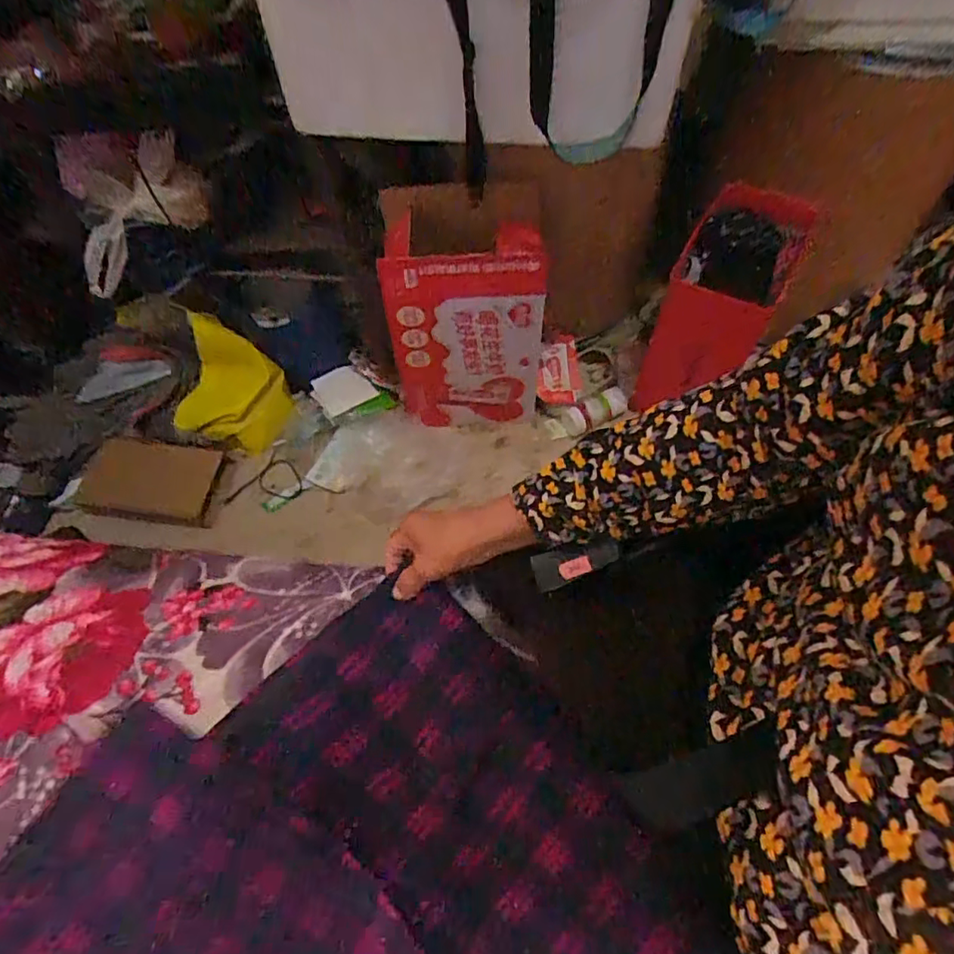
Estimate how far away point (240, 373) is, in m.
0.96
